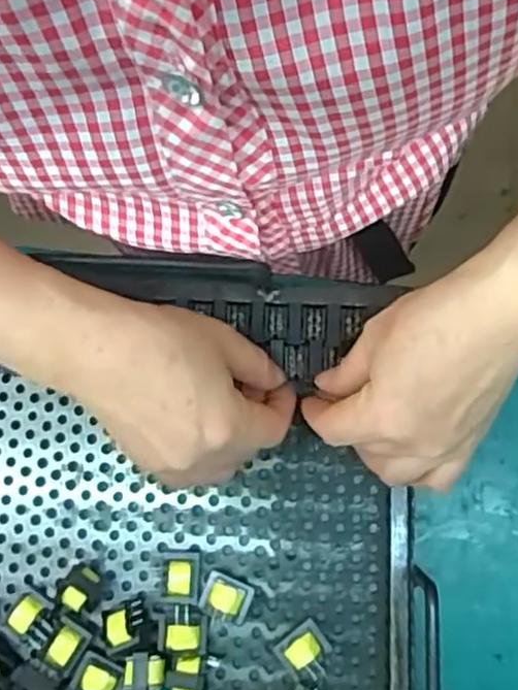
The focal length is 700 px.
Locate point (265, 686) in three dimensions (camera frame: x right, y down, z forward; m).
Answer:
(0.004, 0.173, 0.368)

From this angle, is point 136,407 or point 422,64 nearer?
point 422,64

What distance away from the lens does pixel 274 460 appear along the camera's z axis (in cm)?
39.0

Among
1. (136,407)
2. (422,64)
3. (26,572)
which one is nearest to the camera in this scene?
(422,64)

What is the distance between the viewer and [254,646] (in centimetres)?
37.1

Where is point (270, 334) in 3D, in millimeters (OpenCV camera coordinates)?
(7, -6, 381)

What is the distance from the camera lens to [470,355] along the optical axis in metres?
0.286

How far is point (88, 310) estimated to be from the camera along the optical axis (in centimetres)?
29.6

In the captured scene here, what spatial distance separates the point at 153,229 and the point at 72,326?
5.3cm

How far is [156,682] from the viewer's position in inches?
13.77

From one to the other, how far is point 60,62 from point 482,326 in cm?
18.7

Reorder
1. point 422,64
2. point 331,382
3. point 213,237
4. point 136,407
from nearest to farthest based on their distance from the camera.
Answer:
point 422,64 < point 213,237 < point 136,407 < point 331,382

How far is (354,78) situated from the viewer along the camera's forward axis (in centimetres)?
18.7

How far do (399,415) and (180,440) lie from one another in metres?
0.096

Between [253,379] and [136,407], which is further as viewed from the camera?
[253,379]

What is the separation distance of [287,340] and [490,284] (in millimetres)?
129

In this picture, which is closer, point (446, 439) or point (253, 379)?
point (446, 439)

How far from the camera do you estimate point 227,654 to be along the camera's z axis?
371mm

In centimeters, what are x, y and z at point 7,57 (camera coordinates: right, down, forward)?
(-6.5, -7.5, 18.0)

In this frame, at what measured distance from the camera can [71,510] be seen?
0.389 meters

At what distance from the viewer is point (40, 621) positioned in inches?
14.20

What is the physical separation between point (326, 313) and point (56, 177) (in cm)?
19.1

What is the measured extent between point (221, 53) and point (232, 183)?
0.167ft
